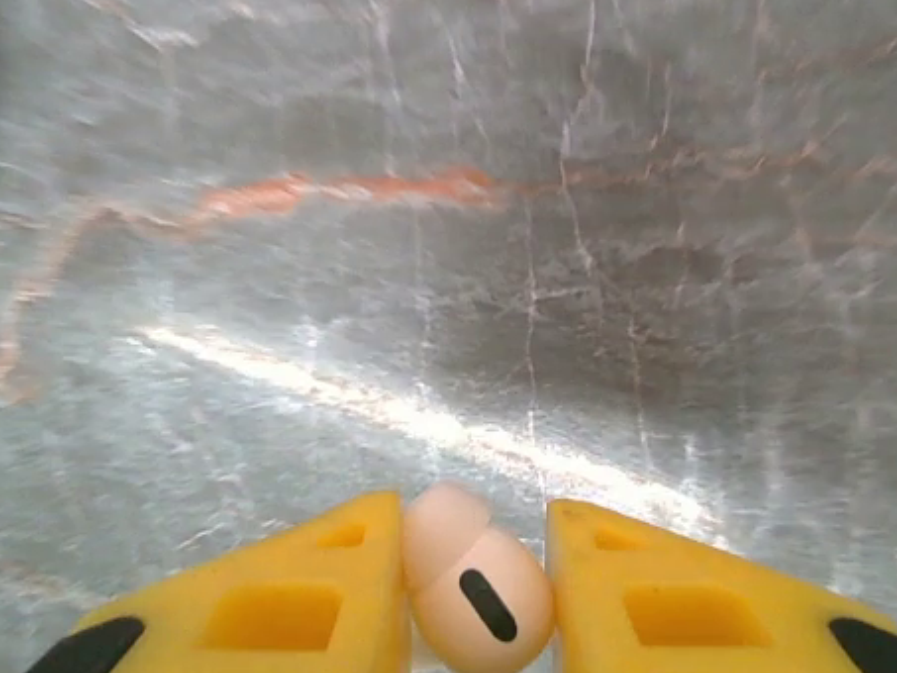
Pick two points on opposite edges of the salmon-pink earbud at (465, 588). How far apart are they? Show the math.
Physical size: about 1.4 cm
Opposite edges: (420, 631), (516, 540)
Apparent size = sqrt((516 - 420)^2 + (631 - 540)^2) = 132 px
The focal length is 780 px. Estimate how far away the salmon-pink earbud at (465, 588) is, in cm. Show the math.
Distance from the camera = focal length * physical size / apparent size = 780 * 1.4 / 132 = 8.3 cm
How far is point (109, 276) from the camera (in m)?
0.140
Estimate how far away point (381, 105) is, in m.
0.127
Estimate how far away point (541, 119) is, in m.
0.124
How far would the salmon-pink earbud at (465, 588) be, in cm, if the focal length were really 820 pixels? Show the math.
Distance from the camera = focal length * physical size / apparent size = 820 * 1.4 / 132 = 8.7 cm
